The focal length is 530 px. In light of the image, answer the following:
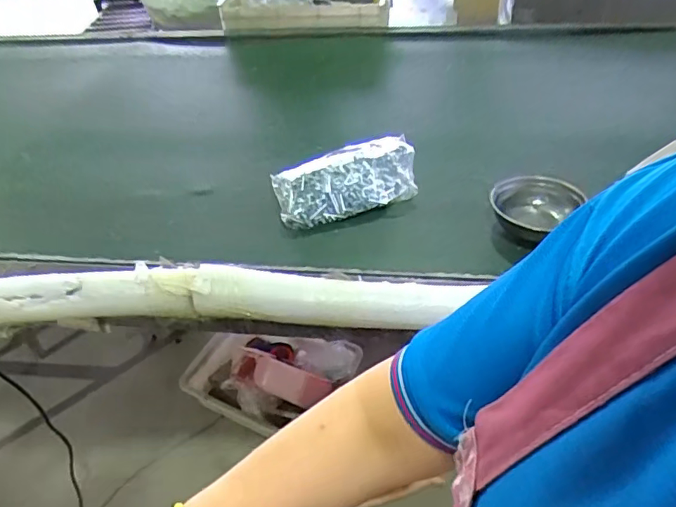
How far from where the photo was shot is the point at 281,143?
136.5cm

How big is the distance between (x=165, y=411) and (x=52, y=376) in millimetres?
484

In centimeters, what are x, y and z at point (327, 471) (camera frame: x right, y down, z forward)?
(-0.7, 14.8, 35.8)

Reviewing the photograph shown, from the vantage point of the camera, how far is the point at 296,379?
5.523 feet

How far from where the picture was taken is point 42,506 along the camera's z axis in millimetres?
1444

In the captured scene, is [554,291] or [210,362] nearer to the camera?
[554,291]

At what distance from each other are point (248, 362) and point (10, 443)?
78.9cm

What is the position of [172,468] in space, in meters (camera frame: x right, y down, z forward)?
(-0.527, 0.683, 1.675)

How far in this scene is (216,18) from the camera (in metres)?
2.144

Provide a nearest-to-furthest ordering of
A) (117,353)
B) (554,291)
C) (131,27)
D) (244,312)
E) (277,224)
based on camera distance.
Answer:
(554,291) → (244,312) → (277,224) → (117,353) → (131,27)

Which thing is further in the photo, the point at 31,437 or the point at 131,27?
the point at 131,27

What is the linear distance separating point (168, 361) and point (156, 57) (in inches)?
39.61

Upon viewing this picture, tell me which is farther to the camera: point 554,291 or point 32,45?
point 32,45

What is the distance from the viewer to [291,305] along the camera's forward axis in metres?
0.800

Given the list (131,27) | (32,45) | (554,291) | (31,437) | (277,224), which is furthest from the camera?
(131,27)

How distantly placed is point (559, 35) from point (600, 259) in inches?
54.44

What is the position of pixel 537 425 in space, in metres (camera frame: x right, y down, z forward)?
(0.086, 0.074, 0.227)

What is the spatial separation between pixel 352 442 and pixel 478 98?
1.239 meters

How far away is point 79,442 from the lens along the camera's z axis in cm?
160.9

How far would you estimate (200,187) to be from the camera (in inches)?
45.99

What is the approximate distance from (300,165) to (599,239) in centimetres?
80.8

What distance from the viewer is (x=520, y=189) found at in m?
0.948

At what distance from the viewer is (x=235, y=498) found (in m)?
0.361
